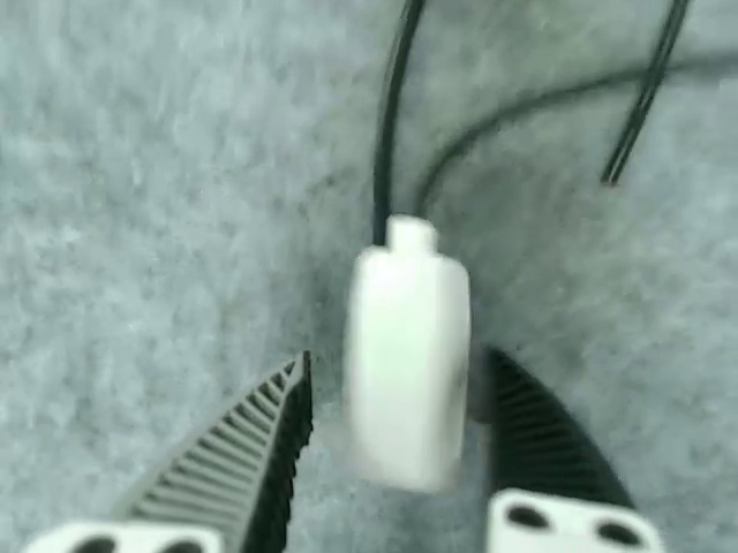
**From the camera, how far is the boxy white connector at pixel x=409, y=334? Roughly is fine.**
11 cm

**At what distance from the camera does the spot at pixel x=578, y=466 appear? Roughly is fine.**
9 cm

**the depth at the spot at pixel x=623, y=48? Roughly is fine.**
13 cm

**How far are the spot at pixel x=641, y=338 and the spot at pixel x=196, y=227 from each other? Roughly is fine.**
12 cm

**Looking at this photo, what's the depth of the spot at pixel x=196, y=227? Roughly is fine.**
13 cm

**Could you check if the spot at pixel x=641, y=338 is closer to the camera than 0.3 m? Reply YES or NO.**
YES

